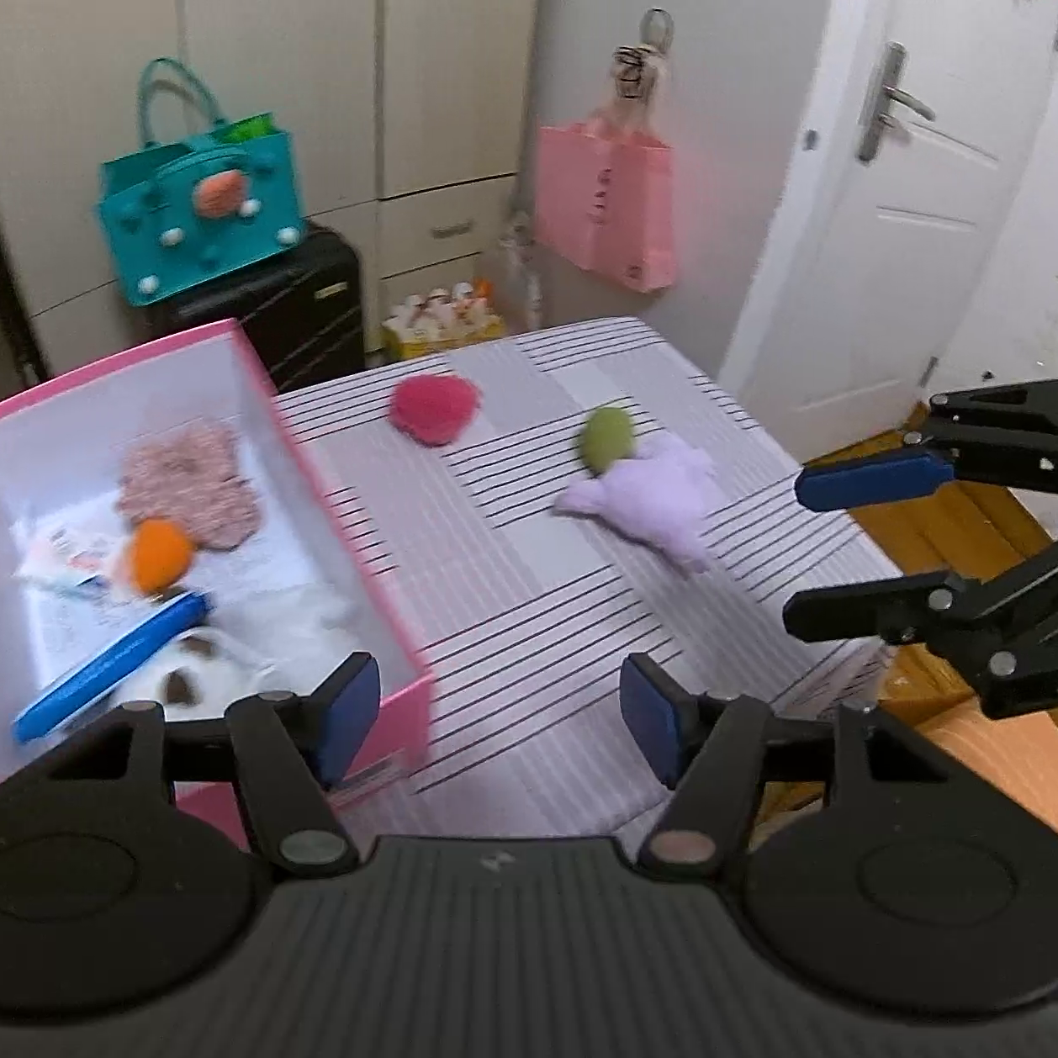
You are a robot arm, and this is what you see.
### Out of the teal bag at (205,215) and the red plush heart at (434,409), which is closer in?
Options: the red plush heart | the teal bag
the red plush heart

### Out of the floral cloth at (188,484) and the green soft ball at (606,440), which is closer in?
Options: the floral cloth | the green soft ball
the floral cloth

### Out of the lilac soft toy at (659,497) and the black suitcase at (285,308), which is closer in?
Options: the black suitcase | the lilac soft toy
the lilac soft toy

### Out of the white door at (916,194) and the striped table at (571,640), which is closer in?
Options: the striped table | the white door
the striped table

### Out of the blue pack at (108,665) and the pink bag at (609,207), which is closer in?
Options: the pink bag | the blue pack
the blue pack

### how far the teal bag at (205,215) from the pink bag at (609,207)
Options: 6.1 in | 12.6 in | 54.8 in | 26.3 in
26.3 in

